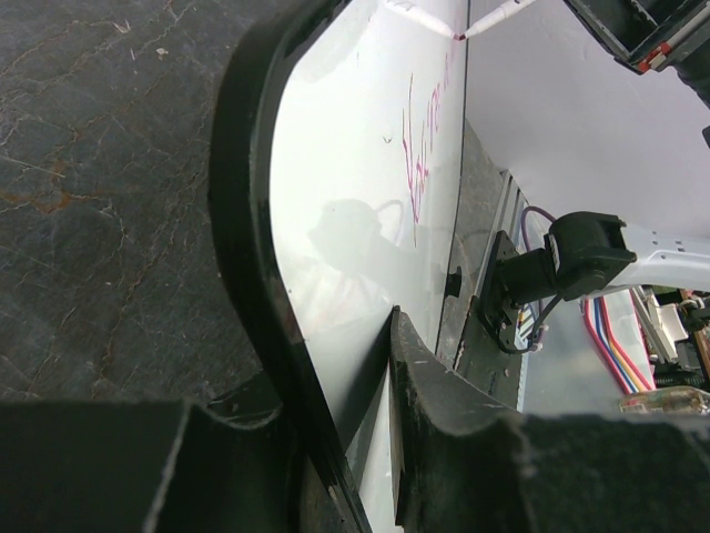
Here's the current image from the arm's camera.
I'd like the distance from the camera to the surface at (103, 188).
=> Somewhere near 226 mm.
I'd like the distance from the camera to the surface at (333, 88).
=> Somewhere near 92 mm.
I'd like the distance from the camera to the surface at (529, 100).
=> Somewhere near 718 mm.
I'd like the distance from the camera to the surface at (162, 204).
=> Somewhere near 248 mm.
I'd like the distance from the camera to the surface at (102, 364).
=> Somewhere near 198 mm.
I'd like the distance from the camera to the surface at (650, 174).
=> Somewhere near 739 mm.
